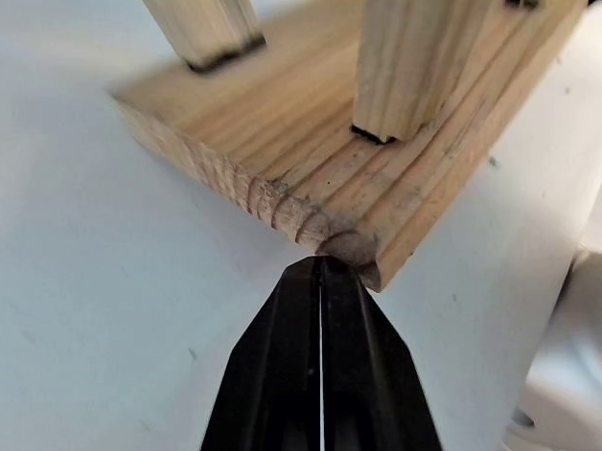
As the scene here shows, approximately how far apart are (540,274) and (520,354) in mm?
50

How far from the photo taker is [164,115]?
11.3 centimetres

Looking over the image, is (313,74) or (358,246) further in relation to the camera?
(313,74)

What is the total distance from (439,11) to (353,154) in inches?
1.66

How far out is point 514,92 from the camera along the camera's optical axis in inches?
4.96

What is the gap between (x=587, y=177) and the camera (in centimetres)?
19.5

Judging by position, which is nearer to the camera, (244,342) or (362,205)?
(244,342)

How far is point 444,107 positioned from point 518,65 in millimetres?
52

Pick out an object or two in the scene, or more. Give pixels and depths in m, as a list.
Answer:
- seat board (284, 140): 0.105 m

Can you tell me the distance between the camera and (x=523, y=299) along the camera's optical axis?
13.7cm

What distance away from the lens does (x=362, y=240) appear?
84mm

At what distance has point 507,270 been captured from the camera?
143 mm

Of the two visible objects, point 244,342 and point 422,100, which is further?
point 422,100

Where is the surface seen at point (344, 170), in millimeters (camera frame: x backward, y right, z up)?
(-96, 14, 18)

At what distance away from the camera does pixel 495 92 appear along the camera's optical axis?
4.65 inches

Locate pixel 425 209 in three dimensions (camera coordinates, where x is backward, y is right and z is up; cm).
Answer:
(-9.4, 4.0, 0.5)

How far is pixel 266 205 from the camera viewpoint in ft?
0.330

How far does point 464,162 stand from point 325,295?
0.249 feet
